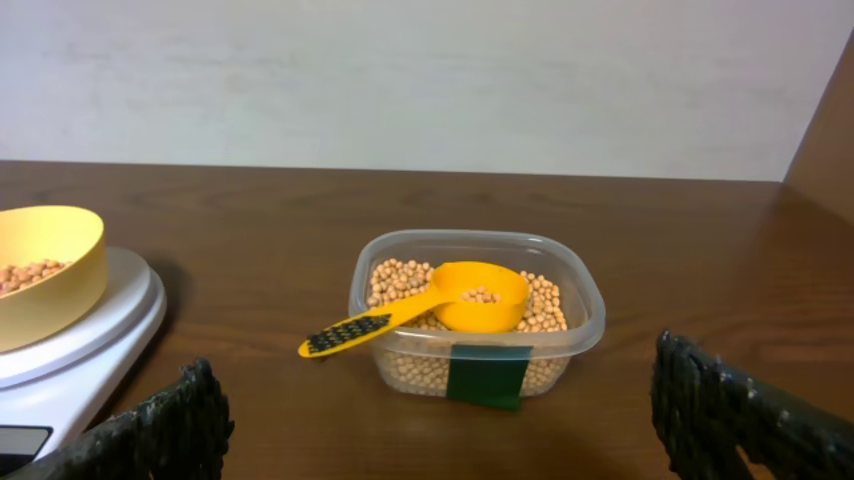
Aligning the TCP with the yellow scoop requires a shift to the right.
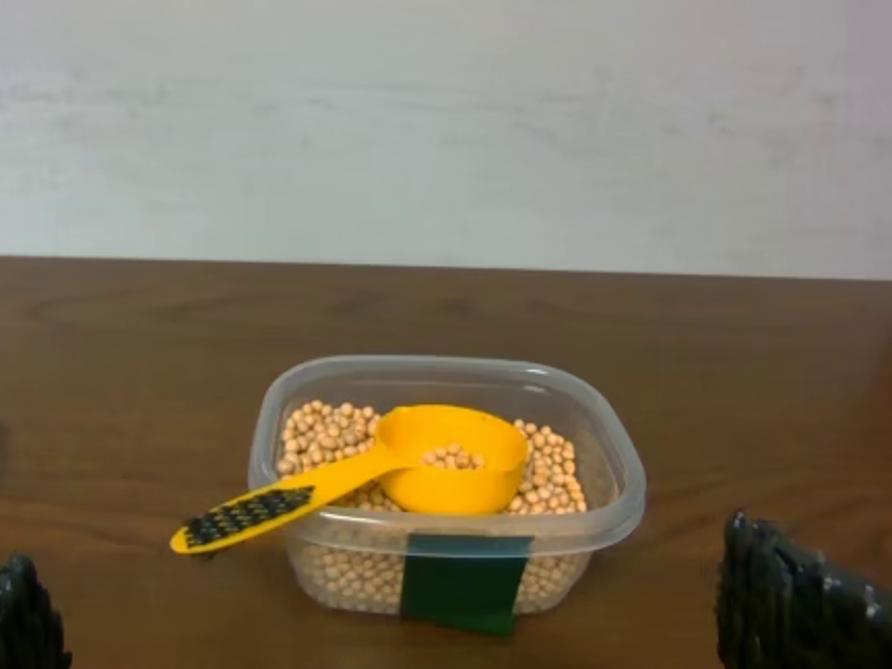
Aligning the TCP with the yellow scoop requires a shift to the right.
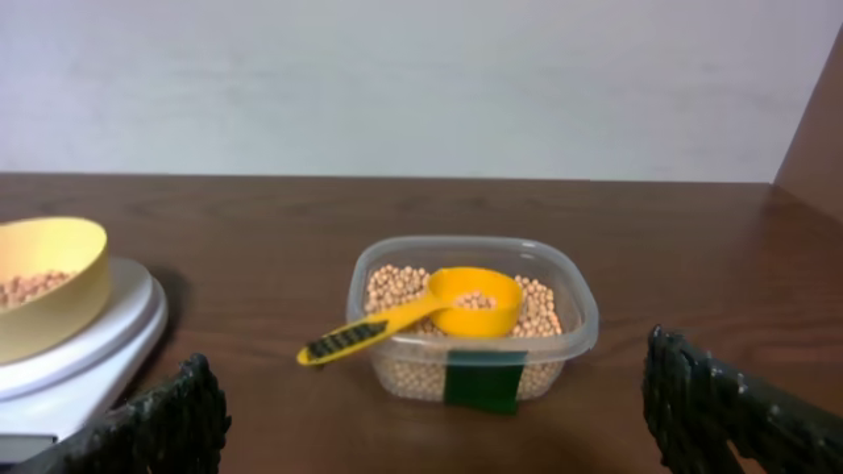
Aligning the TCP with the yellow scoop at (x=469, y=323) requires a shift to the right.
